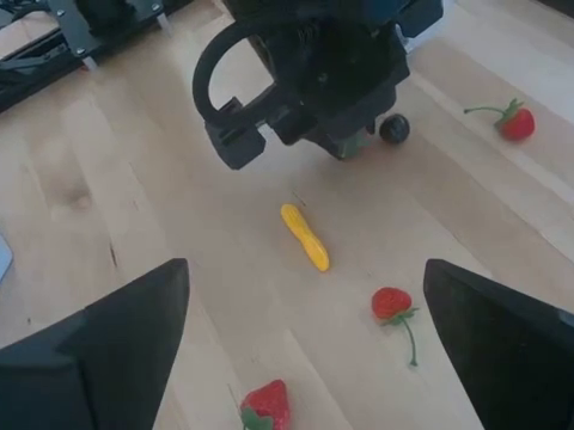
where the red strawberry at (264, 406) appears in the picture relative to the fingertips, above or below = Below.
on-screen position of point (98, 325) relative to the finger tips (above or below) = Below.
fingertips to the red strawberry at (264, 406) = 16.4cm.
